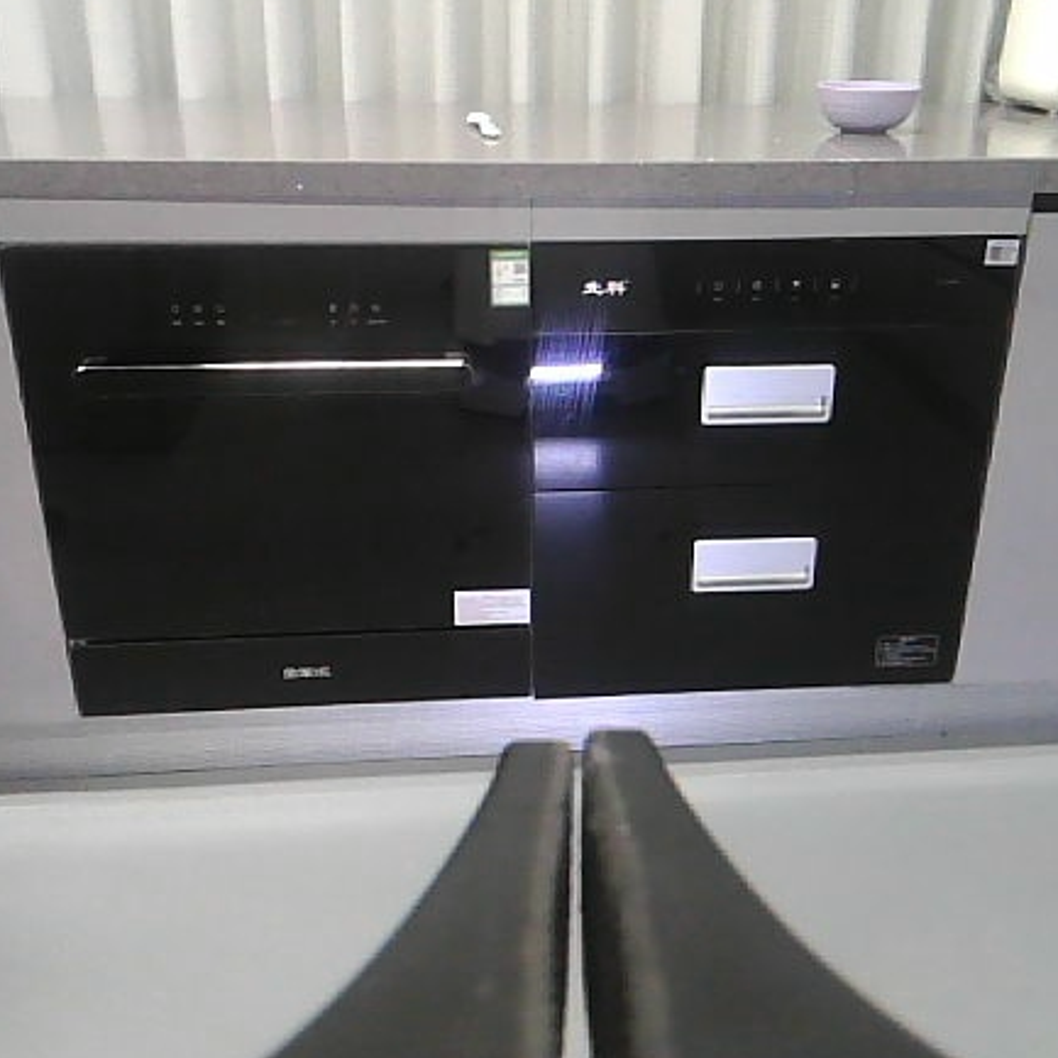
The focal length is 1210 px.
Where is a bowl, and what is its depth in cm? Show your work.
Location: (866, 108)
Edge pixels: (824, 107), (912, 107)
Span in the image = 912 - 824 = 88 px
Actual span ≈ 10.8 cm
Distance from the camera = focal length · actual span / span in the image = 1210 · 10.8 / 88 = 148.5 cm
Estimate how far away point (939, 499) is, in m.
1.559
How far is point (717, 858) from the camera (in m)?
0.090
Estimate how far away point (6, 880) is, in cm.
143.2
